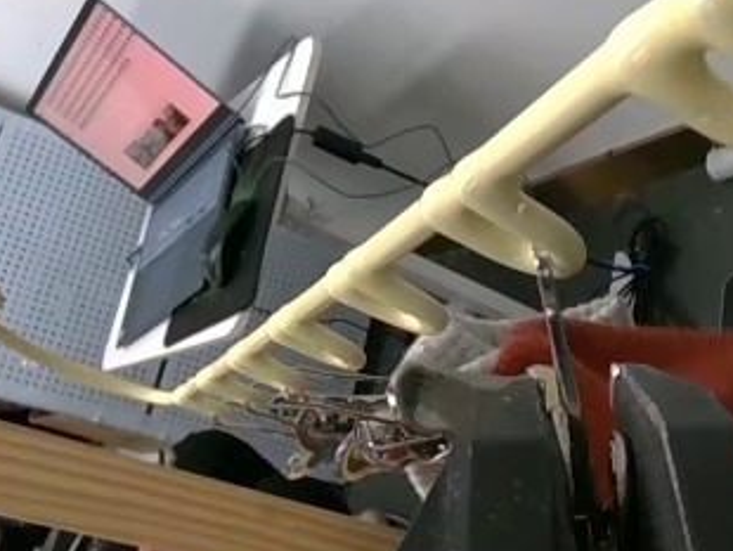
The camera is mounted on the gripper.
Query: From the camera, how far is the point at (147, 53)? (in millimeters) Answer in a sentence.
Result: From where the picture was taken, the point at (147, 53) is about 1250 mm away.
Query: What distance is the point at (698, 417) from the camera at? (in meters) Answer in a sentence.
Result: The point at (698, 417) has a depth from the camera of 0.078 m.
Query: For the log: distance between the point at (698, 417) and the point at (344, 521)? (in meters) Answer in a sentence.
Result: The point at (344, 521) lies at a distance from the point at (698, 417) of about 0.526 m.
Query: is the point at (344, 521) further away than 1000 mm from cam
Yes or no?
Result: no
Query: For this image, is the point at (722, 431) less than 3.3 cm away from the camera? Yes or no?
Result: no
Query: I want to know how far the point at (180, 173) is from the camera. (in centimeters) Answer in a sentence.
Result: The camera sees the point at (180, 173) at a depth of 142.5 cm.
